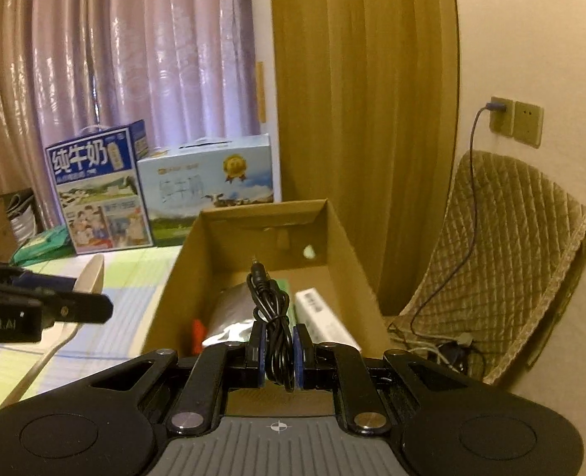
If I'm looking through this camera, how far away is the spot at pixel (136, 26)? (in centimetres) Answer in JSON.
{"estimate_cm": 113.0}

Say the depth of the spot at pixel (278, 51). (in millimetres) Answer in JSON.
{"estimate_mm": 623}

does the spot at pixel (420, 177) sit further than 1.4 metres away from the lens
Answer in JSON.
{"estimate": false}

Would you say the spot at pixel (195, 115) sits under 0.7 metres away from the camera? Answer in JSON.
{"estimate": false}

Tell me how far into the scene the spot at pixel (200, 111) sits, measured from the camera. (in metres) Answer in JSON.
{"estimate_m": 1.391}

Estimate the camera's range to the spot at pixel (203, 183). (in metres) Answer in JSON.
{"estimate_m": 0.602}

